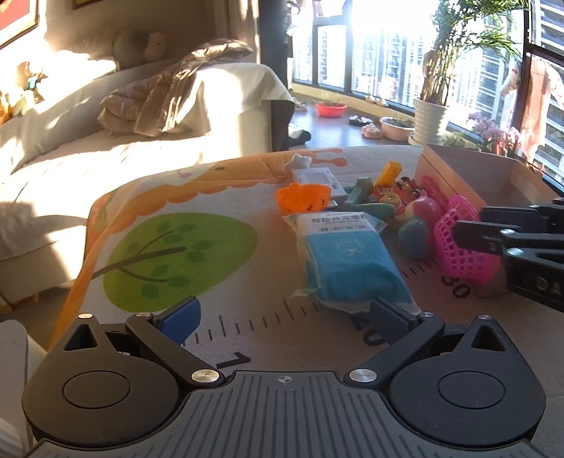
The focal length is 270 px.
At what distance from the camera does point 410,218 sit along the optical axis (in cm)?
22.9

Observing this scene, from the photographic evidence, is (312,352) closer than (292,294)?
Yes

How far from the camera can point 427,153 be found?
0.298 m

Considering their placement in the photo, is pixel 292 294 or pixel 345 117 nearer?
pixel 292 294

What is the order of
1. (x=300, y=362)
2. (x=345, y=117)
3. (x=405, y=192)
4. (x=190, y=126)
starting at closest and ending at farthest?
(x=300, y=362)
(x=405, y=192)
(x=190, y=126)
(x=345, y=117)

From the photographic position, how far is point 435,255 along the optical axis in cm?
23.7

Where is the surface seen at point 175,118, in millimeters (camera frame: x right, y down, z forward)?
(-330, -345, 733)

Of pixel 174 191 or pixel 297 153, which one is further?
pixel 297 153

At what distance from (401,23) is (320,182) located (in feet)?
9.587

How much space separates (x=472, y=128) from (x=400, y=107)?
1094mm

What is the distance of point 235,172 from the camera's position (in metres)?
0.383

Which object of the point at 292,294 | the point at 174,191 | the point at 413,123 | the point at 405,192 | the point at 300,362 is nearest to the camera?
the point at 300,362

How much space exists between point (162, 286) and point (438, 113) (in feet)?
6.861

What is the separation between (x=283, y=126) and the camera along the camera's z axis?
0.911 meters

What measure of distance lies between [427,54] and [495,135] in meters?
0.834

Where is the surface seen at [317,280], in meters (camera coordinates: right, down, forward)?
(0.024, 0.035, 0.178)

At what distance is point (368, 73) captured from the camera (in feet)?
8.692

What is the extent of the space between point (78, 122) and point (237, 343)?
1.379 m

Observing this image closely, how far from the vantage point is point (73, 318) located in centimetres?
18.1

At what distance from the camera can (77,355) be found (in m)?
0.055

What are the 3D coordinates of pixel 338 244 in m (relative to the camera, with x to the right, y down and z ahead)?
(0.041, 0.011, 0.189)

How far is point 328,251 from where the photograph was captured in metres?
0.185

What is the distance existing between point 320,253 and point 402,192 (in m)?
0.158
